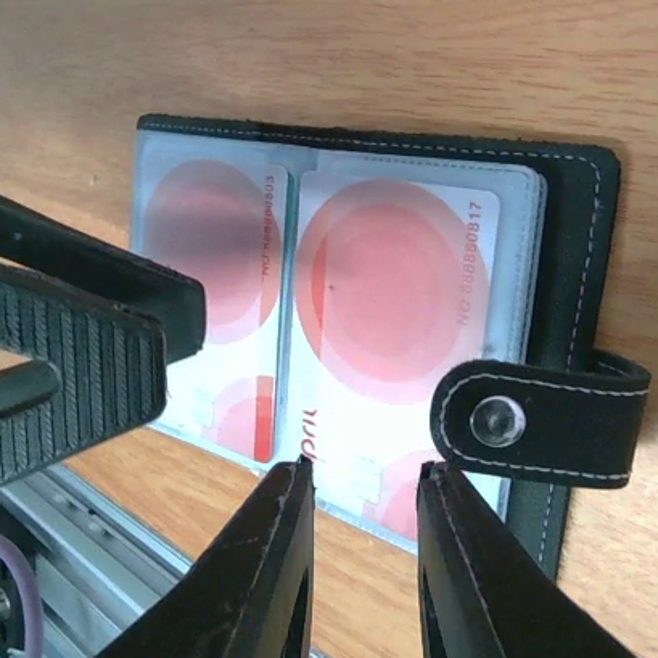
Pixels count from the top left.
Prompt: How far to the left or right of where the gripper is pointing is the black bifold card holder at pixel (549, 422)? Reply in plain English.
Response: Compared with the fingertips, the black bifold card holder at pixel (549, 422) sits off to the side by 34 mm to the right.

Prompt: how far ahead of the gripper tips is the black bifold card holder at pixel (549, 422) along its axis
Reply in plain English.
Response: Along where the gripper points, the separation between its tips and the black bifold card holder at pixel (549, 422) is 21 mm.

